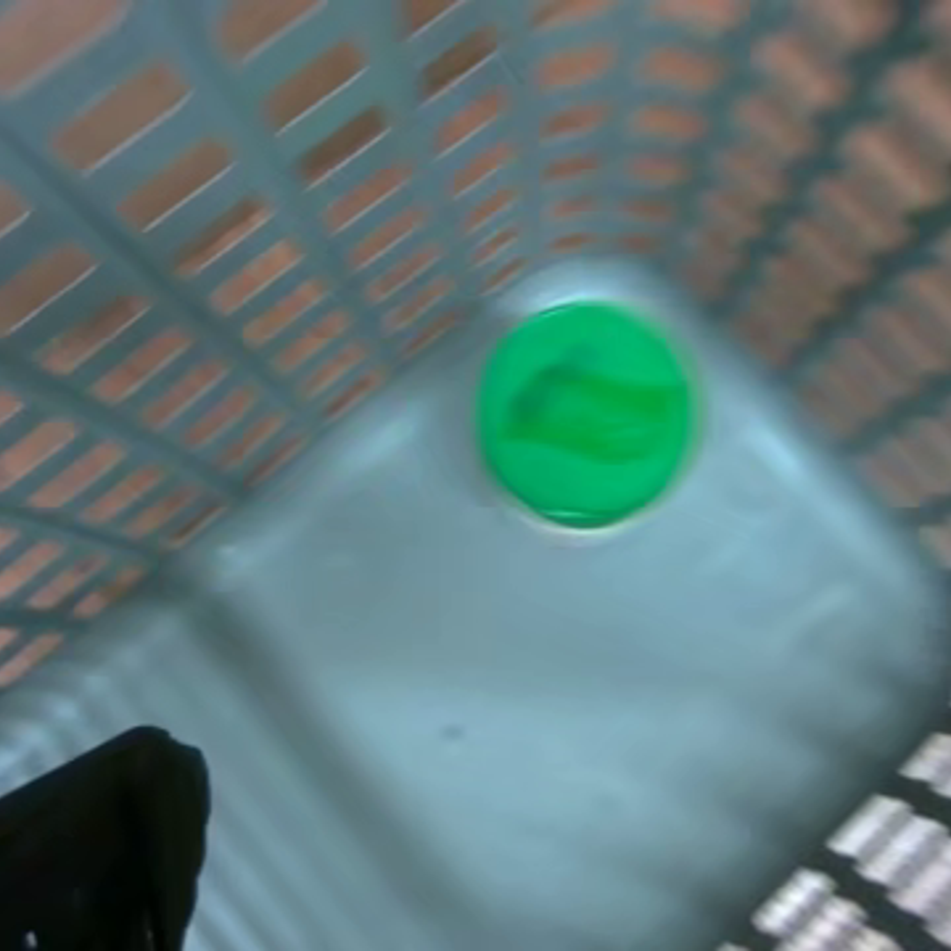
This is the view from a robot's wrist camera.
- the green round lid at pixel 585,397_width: 6.5cm
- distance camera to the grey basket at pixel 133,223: 18.5cm
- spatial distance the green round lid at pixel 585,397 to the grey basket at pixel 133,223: 12.8cm
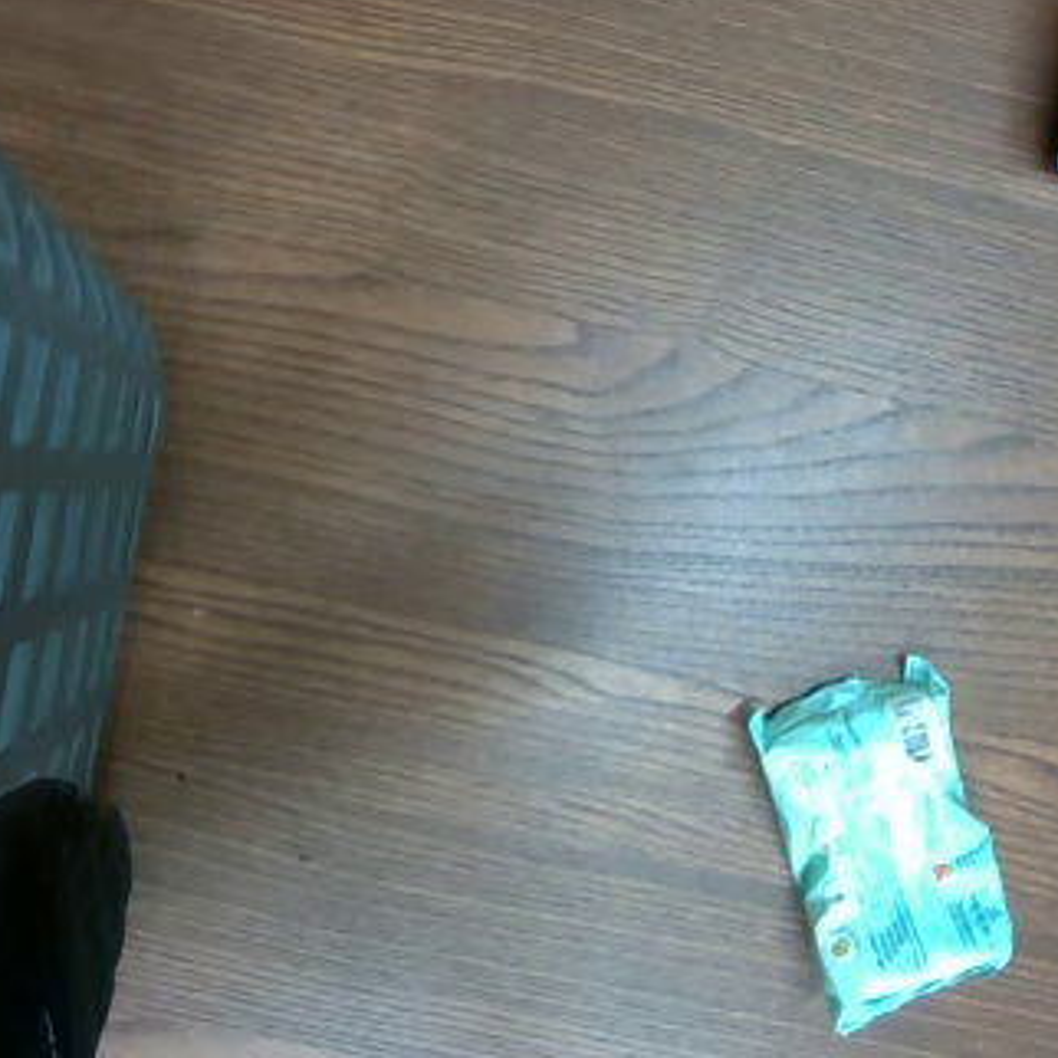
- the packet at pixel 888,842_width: 6.7cm
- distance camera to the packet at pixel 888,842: 38.5cm
